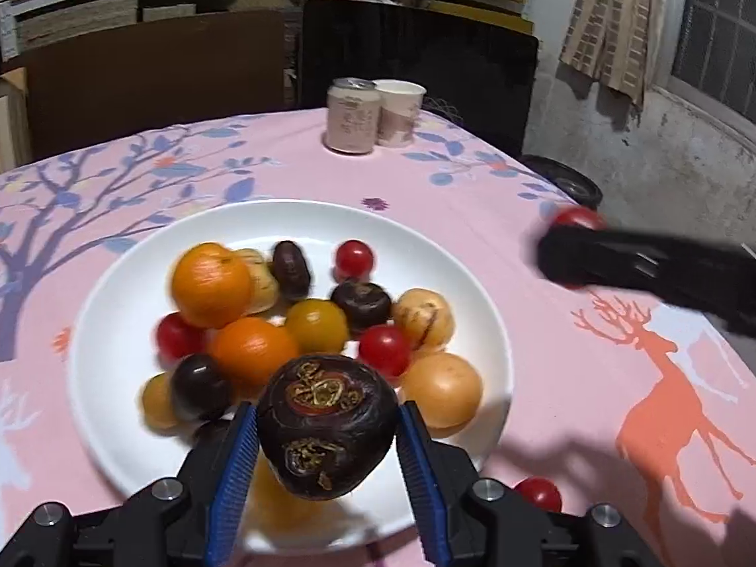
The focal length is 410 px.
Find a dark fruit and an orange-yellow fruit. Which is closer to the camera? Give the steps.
Dark fruit: pixel (326, 409), depth: about 10.9 cm
Orange-yellow fruit: pixel (208, 278), depth: about 19.6 cm
Compare the depths: 10.9 < 19.6
Closer: dark fruit
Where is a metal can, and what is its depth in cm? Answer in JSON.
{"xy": [352, 126], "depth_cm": 45.8}
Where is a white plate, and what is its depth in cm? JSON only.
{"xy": [113, 356], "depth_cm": 21.4}
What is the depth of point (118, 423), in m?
0.182
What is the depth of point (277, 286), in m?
0.250
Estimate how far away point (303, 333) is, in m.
0.218
